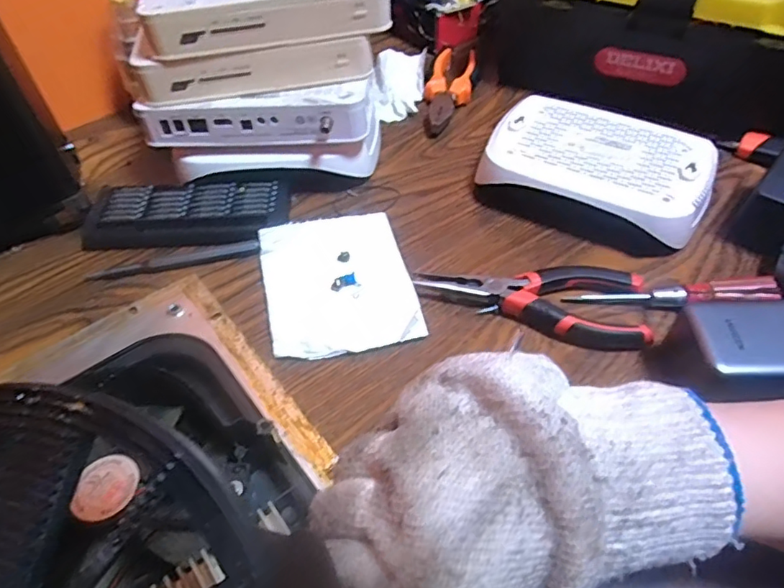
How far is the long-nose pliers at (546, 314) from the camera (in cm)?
37.6
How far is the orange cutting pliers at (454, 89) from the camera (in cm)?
54.7
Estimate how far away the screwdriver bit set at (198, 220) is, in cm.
44.1
